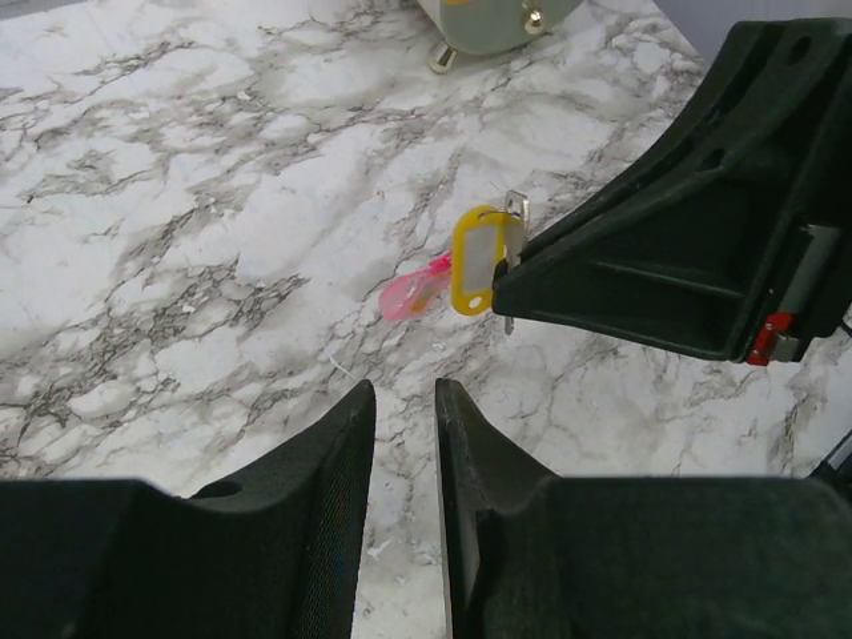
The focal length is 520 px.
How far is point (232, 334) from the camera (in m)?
0.389
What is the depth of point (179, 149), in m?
0.429
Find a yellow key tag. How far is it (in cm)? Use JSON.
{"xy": [481, 229], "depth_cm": 19.2}
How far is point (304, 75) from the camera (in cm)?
48.3
